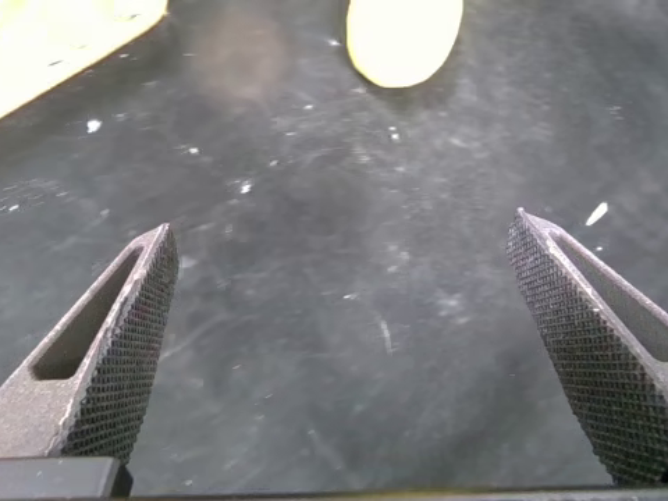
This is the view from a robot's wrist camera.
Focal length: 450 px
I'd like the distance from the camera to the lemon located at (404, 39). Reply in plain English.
The camera is 0.27 m from the lemon located at (404, 39).

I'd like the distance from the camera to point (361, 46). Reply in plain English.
The camera is 0.27 m from point (361, 46).

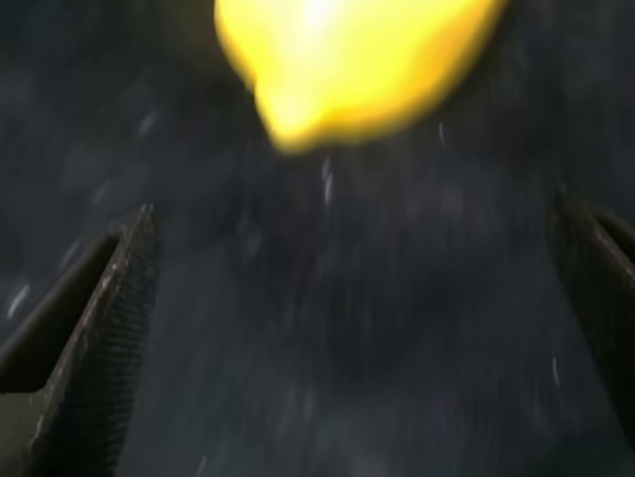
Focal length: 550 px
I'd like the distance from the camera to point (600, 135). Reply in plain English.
The camera is 0.18 m from point (600, 135).

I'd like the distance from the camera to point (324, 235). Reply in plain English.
The camera is 0.18 m from point (324, 235).

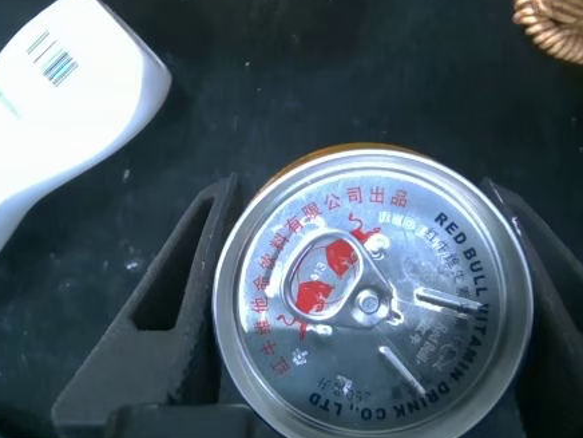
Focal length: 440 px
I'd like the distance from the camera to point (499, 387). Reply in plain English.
The camera is 0.09 m from point (499, 387).

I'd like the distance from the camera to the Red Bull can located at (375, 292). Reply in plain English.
The camera is 0.09 m from the Red Bull can located at (375, 292).

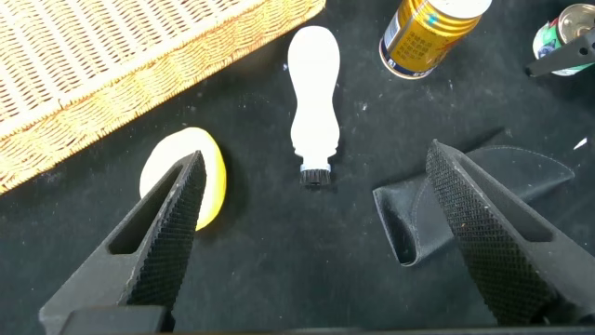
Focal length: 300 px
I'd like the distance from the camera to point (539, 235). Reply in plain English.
The camera is 0.08 m from point (539, 235).

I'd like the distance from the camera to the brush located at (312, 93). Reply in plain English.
The camera is 0.28 m from the brush located at (312, 93).

